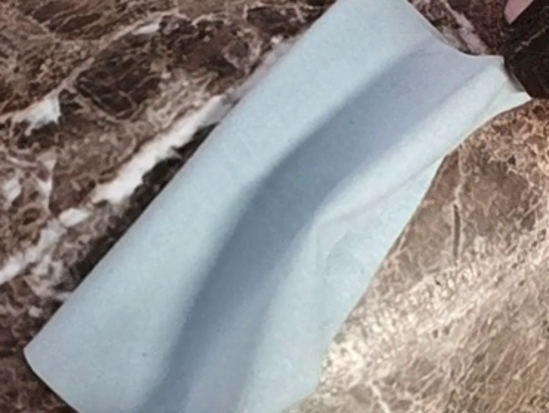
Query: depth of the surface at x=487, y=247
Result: 14.2 cm.
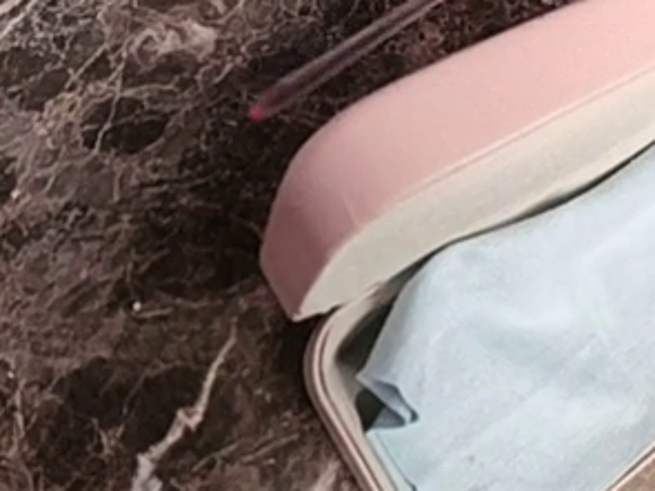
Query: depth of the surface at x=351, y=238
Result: 9.6 cm.
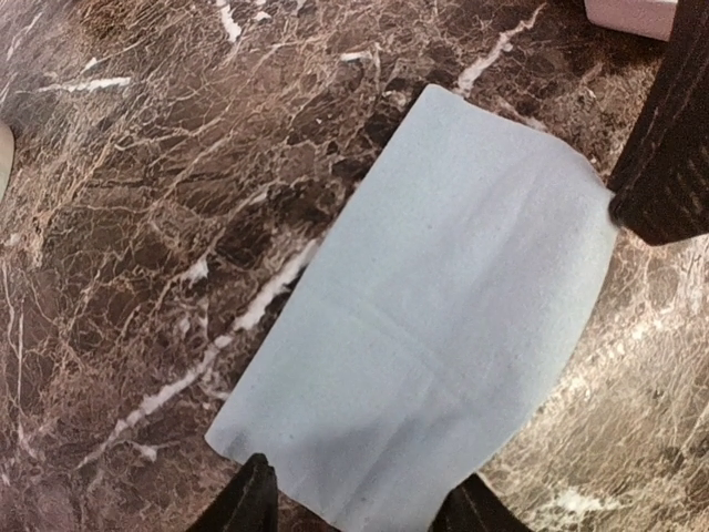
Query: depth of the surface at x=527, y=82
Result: 11.4 cm.
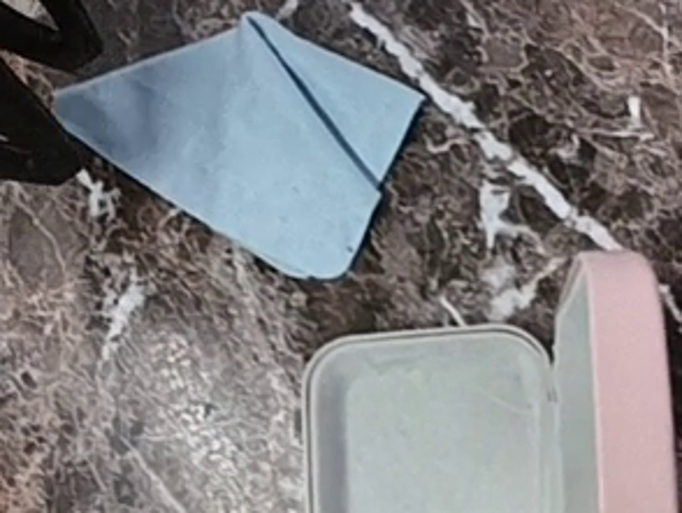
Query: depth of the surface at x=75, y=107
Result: 28.8 cm.
